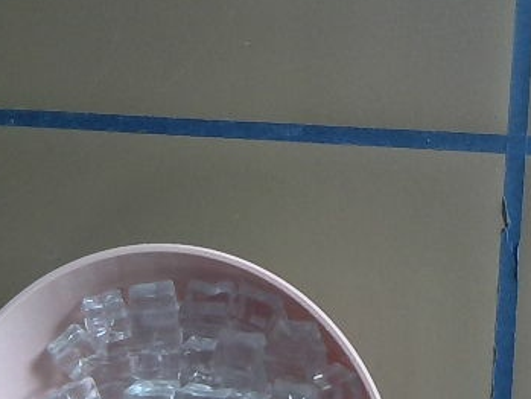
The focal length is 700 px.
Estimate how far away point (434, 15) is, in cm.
38.8
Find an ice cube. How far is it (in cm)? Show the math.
Location: (107, 314)
Endpoints: (100, 294), (112, 341)
Size in the image = sqrt((112 - 100)^2 + (341 - 294)^2) = 49 px
True size ≈ 2.4 cm
Depth = focal length * true size / size in the image = 700 * 2.4 / 49 = 34.3 cm
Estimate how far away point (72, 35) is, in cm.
41.5
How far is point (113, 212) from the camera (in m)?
0.402
